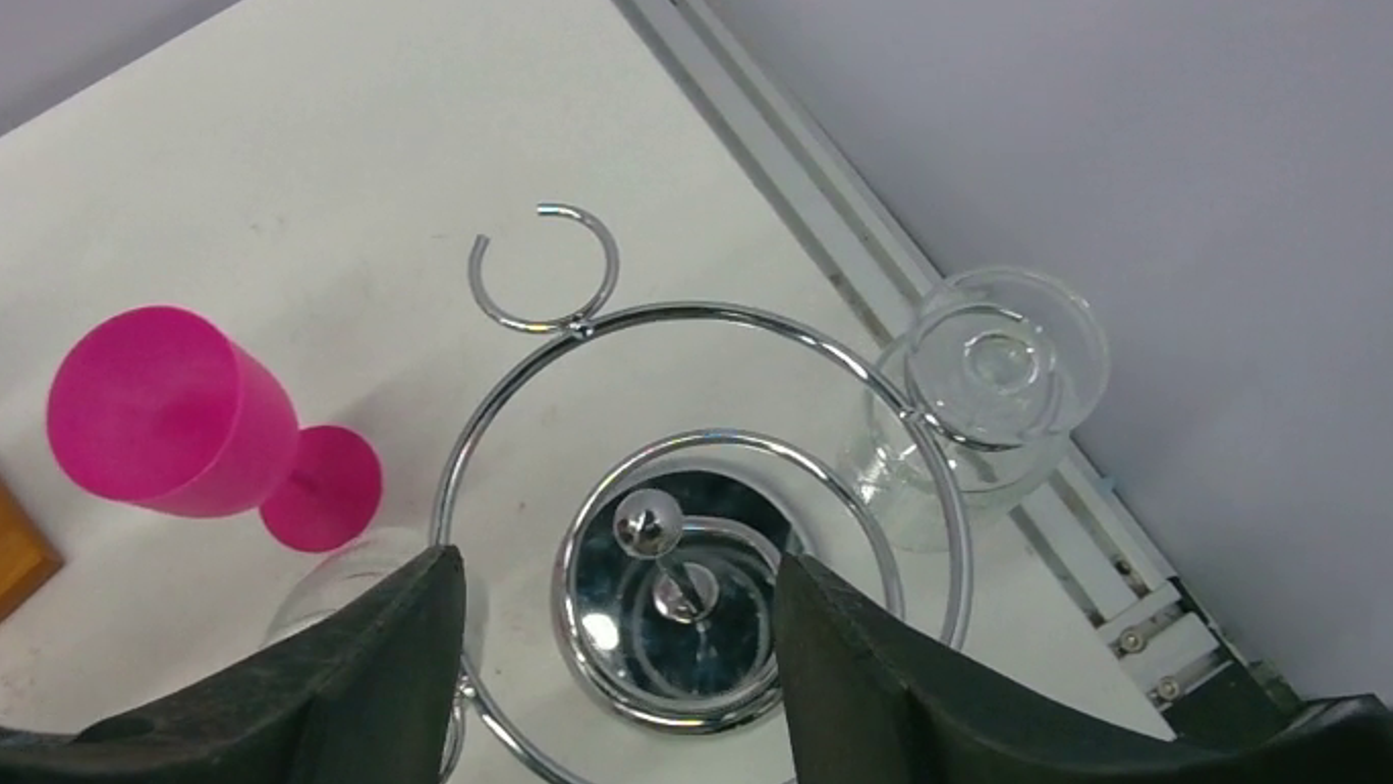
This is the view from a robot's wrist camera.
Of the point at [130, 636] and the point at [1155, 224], the point at [130, 636] is lower.
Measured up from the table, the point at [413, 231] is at 0.0 cm.
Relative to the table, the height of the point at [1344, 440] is 10.2 cm.
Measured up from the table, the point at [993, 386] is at 22.9 cm.
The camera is 48.1 cm above the table.
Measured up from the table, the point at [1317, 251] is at 15.7 cm.
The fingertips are 33.3 cm off the table.
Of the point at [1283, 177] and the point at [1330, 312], the point at [1283, 177] is higher.
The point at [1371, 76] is 22.0 cm above the table.
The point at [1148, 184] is 12.1 cm above the table.
